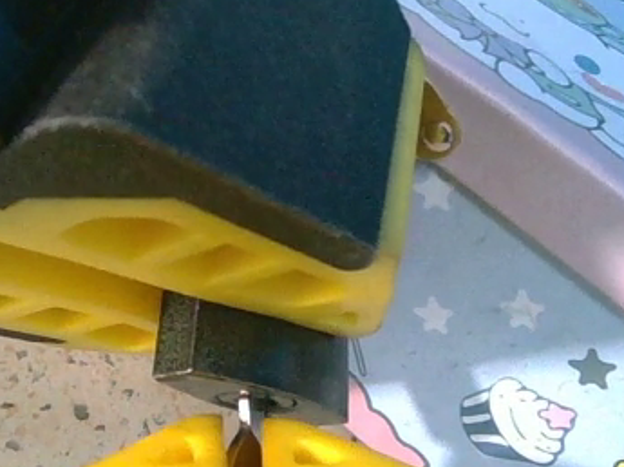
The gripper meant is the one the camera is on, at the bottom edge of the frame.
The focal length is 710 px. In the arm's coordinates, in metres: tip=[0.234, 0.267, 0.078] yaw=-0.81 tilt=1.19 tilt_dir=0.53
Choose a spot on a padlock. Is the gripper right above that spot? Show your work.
Padlock: pixel (281, 359)
Spot straight below the gripper: (248, 456)
Error right in the picture ~ -0.003 m
Error up in the picture ~ 0.007 m
Picture right, in the arm's axes = (cos(yaw), sin(yaw)) = (cos(-0.81), sin(-0.81)) = (0.689, -0.724)
Picture up, in the arm's axes = (-sin(yaw), cos(yaw)) = (0.724, 0.689)
Move = error right * picture right + error up * picture up = -0.003 * (0.689, -0.724) + 0.007 * (0.724, 0.689) = (0.003, 0.007) m
Goal = tip + move = (0.234, 0.267) + (0.003, 0.007) = (0.237, 0.274) m
Length of the move = sqrt(0.003**2 + 0.007**2) = 0.008 m
Lined up (within 0.02 m)? 0.008 < 0.02, so yes
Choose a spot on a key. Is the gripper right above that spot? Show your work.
Key: pixel (241, 431)
Spot straight below the gripper: (248, 456)
Error right in the picture ~ -0.005 m
Error up in the picture ~ 0.001 m
Picture right, in the arm's axes = (cos(yaw), sin(yaw)) = (cos(-0.81), sin(-0.81)) = (0.689, -0.724)
Picture up, in the arm's axes = (-sin(yaw), cos(yaw)) = (0.724, 0.689)
Move = error right * picture right + error up * picture up = -0.005 * (0.689, -0.724) + 0.001 * (0.724, 0.689) = (-0.003, 0.004) m
Goal = tip + move = (0.234, 0.267) + (-0.003, 0.004) = (0.231, 0.271) m
Length of the move = sqrt((-0.003)**2 + 0.004**2) = 0.005 m
Lined up (within 0.02 m)? 0.005 < 0.02, so yes
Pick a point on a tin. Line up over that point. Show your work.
Tin: pixel (597, 207)
Spot straight below the gripper: (248, 456)
Error right in the picture ~ 0.038 m
Error up in the picture ~ 0.031 m
Picture right, in the arm's axes = (cos(yaw), sin(yaw)) = (cos(-0.81), sin(-0.81)) = (0.689, -0.724)
Picture up, in the arm's axes = (-sin(yaw), cos(yaw)) = (0.724, 0.689)
Move = error right * picture right + error up * picture up = 0.038 * (0.689, -0.724) + 0.031 * (0.724, 0.689) = (0.049, -0.006) m
Goal = tip + move = (0.234, 0.267) + (0.049, -0.006) = (0.283, 0.261) m
Length of the move = sqrt(0.049**2 + (-0.006)**2) = 0.049 m
Lined up to begin with (within 0.02 m)? 0.049 >= 0.02, so no
